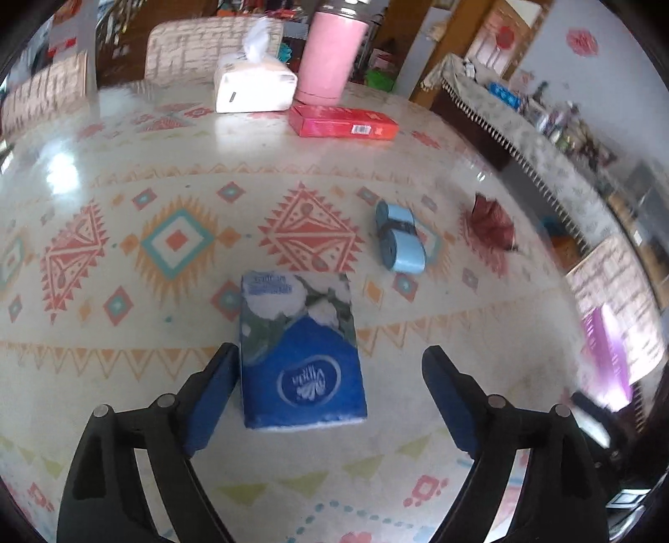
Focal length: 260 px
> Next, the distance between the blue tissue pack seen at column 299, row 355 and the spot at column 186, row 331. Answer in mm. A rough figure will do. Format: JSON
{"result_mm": 66}
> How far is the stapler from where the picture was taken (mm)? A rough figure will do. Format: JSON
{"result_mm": null}
